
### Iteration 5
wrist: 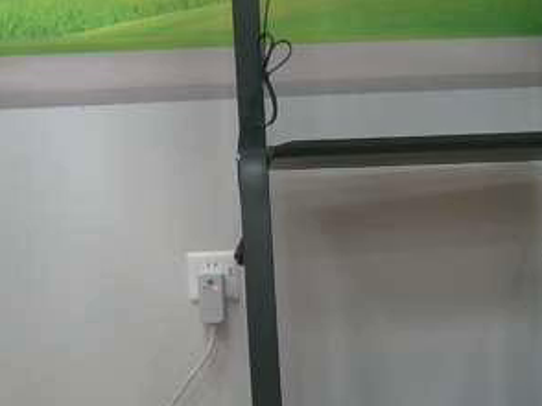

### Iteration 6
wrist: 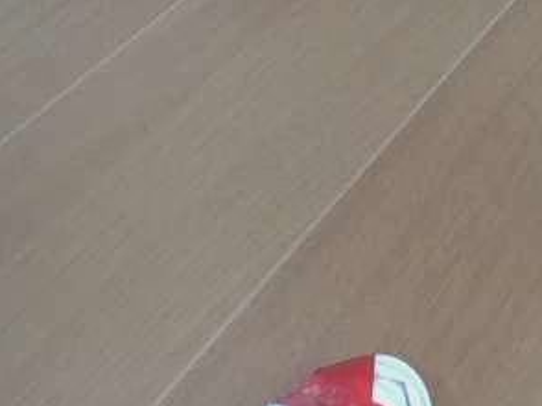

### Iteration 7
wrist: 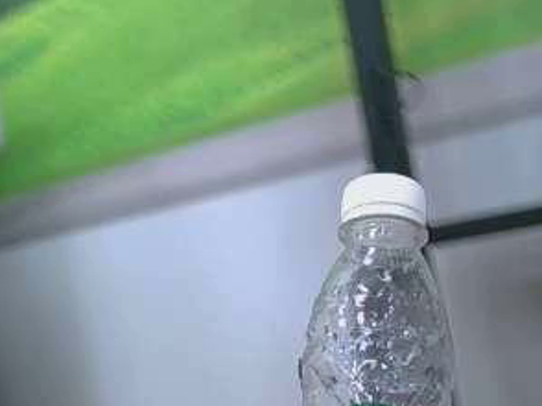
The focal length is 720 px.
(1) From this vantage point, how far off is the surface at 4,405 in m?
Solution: From where the picture was taken, the surface at 4,405 is about 1.35 m away.
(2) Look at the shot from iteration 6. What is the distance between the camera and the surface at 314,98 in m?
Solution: The distance from the camera to the surface at 314,98 is 0.34 m.
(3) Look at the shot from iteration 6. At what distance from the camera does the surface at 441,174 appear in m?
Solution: The depth of the surface at 441,174 is 0.31 m.
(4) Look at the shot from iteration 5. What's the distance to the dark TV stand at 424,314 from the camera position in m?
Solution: From the lens, the dark TV stand at 424,314 is about 1.26 m away.
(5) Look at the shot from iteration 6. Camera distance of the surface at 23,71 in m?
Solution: The depth of the surface at 23,71 is 0.37 m.
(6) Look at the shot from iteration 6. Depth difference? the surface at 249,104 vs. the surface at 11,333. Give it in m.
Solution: Seen from the camera, the surface at 249,104 lies further off than the surface at 11,333 by about 0.07 m.
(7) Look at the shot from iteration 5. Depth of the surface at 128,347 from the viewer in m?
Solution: From the look of it, the surface at 128,347 is 1.28 m from the camera.
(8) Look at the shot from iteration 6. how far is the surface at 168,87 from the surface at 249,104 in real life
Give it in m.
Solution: The segment joining the surface at 249,104 and the surface at 168,87 has a length of 0.04 m.
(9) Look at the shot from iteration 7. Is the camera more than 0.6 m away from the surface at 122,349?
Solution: yes
